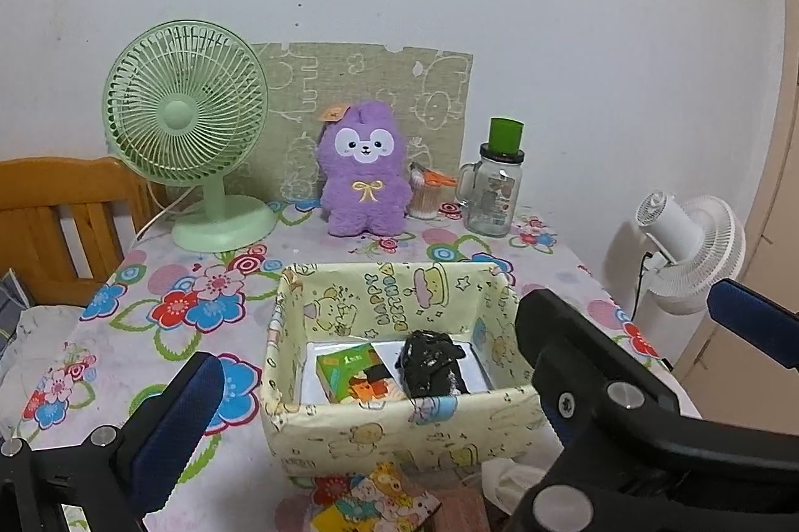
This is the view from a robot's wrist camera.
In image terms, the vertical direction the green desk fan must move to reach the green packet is down.
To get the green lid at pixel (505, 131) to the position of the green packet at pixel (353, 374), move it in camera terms 20.9cm left, 27.7cm down and 23.0cm back.
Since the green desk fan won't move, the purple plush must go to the left in the image to meet it.
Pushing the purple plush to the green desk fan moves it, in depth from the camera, closer
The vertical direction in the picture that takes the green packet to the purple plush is up.
